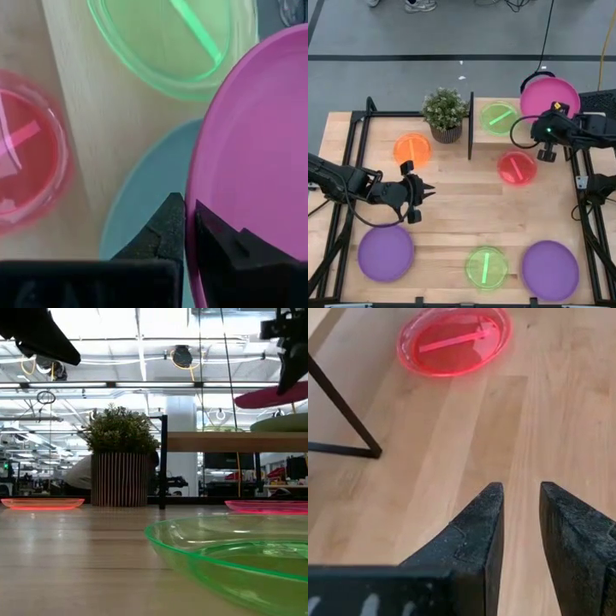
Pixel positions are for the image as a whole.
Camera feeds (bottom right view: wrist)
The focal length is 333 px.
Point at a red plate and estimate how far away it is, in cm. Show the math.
Pixel: (455, 336)
Endpoints: (399, 355), (508, 319)
Size in the image = sqrt((508 - 399)^2 + (355 - 319)^2) = 115 px
Real size: about 15.8 cm
Depth = focal length * real size / size in the image = 333 * 15.8 / 115 = 45.8 cm
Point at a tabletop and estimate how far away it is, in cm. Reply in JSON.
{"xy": [591, 432], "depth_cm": 34.0}
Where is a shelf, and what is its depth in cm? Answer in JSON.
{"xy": [315, 318], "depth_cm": 26.8}
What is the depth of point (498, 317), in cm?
46.4
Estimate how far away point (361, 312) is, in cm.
53.1
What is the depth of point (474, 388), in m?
0.401
